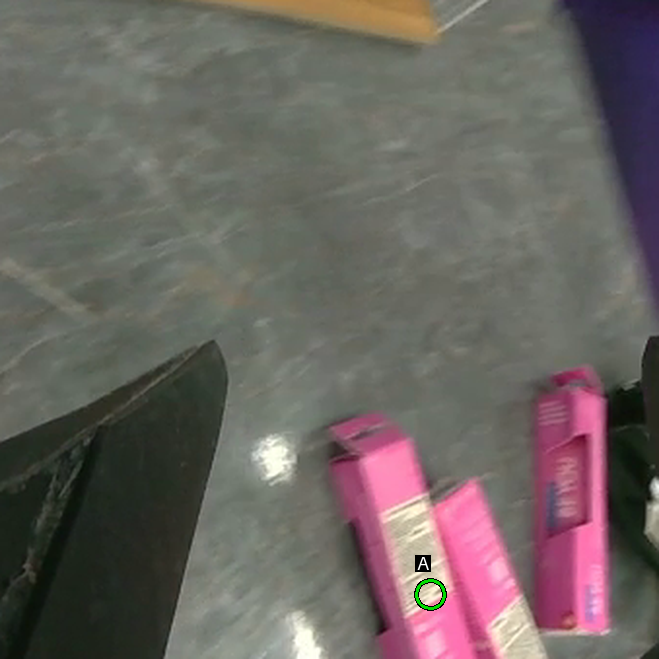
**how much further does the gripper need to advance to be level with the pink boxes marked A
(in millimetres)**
41 mm.

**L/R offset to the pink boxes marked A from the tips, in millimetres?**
Should be 4 mm left.

